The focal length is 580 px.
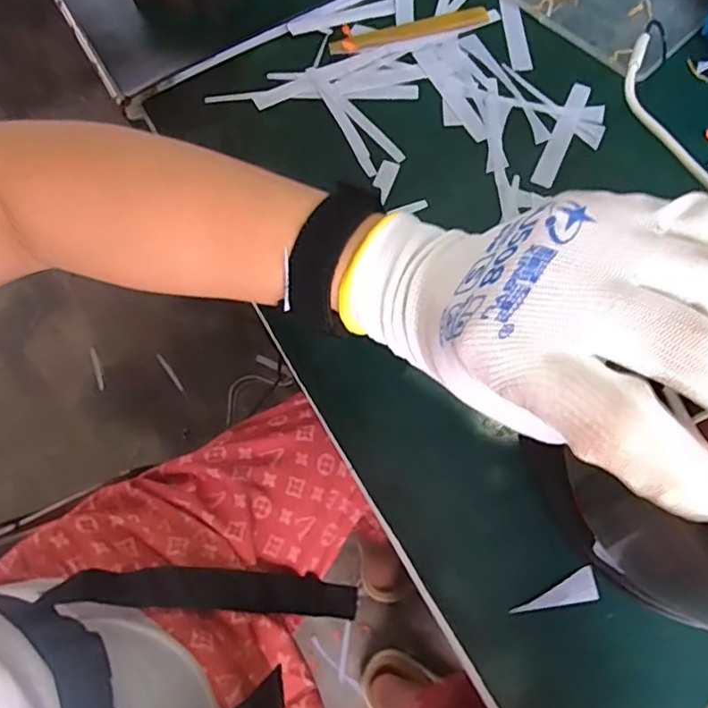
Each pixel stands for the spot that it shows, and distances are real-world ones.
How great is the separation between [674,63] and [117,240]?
424 mm

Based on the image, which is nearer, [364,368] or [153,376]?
[364,368]

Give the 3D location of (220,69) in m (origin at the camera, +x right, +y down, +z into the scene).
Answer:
(-0.107, -0.229, 0.451)

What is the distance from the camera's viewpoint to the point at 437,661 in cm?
96.5

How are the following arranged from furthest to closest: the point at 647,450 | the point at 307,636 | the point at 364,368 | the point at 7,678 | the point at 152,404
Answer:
the point at 152,404, the point at 307,636, the point at 364,368, the point at 7,678, the point at 647,450

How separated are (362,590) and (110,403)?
0.63 metres

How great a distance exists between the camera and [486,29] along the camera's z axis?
442 millimetres

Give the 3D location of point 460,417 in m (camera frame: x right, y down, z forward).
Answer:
(0.065, 0.037, 0.346)

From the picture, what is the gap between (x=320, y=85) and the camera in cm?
42.9

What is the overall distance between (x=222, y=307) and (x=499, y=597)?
1.04 metres

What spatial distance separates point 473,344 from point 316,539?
45.4 cm

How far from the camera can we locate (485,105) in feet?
1.37

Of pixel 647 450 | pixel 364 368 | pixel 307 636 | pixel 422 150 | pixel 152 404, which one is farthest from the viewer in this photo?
pixel 152 404

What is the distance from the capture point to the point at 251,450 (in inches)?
22.21

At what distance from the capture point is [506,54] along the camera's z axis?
0.43 meters

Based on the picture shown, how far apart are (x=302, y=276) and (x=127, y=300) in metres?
1.12

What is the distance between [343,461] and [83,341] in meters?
0.88

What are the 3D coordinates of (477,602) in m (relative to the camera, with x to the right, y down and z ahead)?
(0.065, 0.129, 0.310)

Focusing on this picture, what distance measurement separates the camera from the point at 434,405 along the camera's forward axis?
349 mm

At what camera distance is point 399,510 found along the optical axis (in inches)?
13.14

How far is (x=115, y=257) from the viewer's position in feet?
0.90

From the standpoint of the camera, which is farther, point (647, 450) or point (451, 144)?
point (451, 144)

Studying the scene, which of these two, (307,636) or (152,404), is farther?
(152,404)
